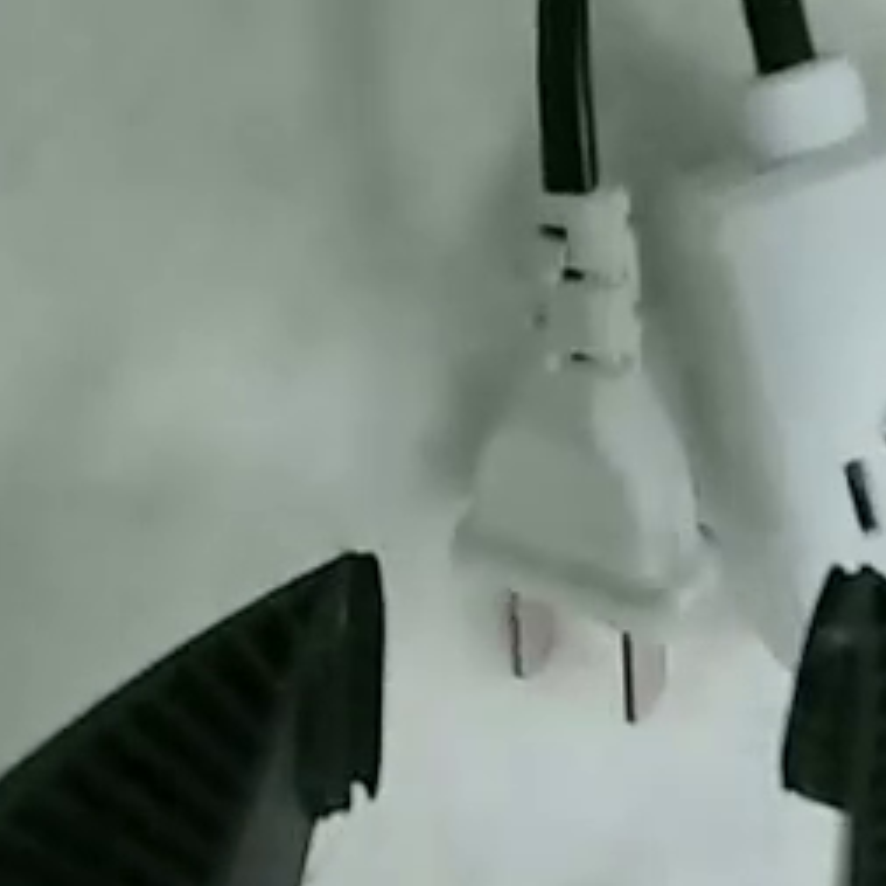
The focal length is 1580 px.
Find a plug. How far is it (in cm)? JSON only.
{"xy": [583, 527], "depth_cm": 15.6}
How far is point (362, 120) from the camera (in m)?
0.158
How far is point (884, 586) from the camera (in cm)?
12.7
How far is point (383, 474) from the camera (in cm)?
16.2
